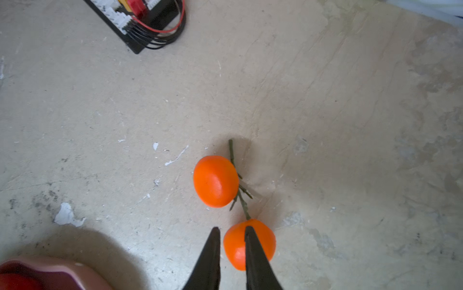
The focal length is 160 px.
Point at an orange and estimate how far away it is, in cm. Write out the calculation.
Position in the image: (216, 180)
Edges: (193, 181), (238, 181)
Span in the image = 238 - 193 = 45 px
True span: about 3.9 cm
Distance = focal length * true span / span in the image = 160 * 3.9 / 45 = 13.9 cm
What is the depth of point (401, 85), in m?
0.176
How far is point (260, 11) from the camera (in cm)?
18.6
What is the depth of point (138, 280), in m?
0.159
